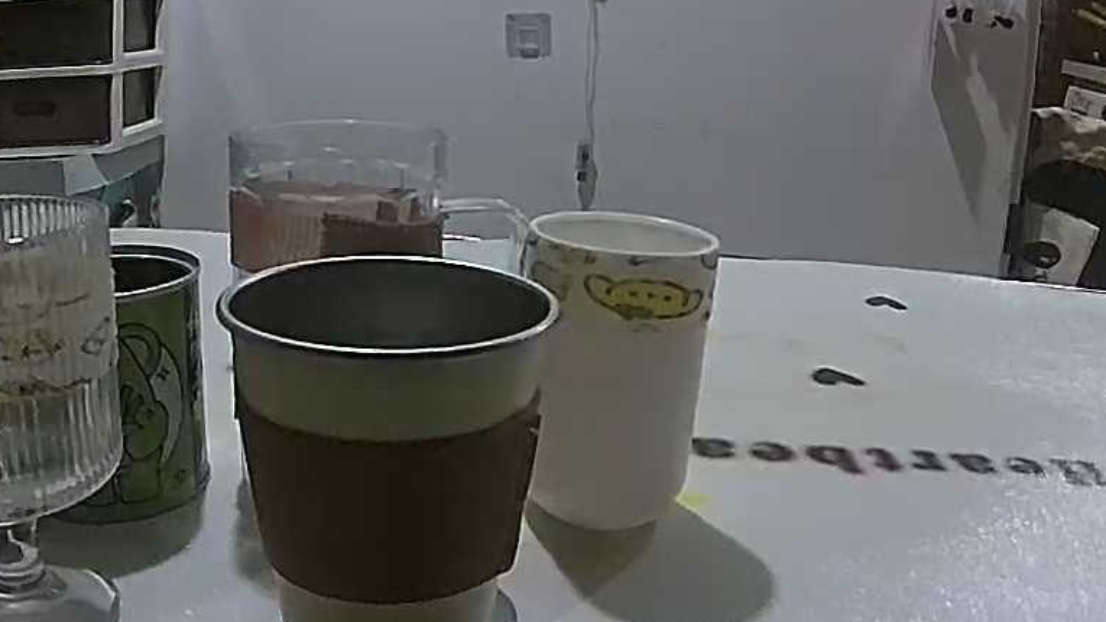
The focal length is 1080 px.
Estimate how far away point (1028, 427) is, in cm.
48.8
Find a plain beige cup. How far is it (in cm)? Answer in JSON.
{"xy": [383, 378], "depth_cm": 23.6}
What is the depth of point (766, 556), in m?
0.368
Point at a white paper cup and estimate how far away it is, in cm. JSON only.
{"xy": [632, 287], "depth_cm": 33.3}
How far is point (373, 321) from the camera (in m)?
0.305
